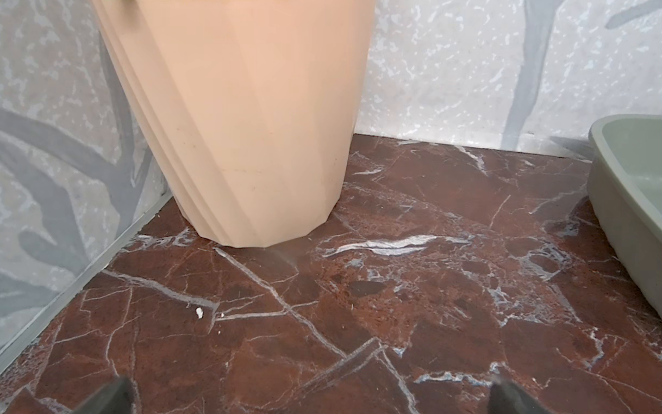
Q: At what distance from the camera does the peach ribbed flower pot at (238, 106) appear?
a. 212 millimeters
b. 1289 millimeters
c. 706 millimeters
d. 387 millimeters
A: a
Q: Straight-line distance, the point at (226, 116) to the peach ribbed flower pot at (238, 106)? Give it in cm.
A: 1.0 centimeters.
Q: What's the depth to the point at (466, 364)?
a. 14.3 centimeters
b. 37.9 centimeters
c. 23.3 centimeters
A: c
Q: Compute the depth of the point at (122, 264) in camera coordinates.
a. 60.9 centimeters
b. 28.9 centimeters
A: b
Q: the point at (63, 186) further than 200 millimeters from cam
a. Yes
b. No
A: a
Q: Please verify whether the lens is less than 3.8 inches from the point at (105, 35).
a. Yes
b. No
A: b
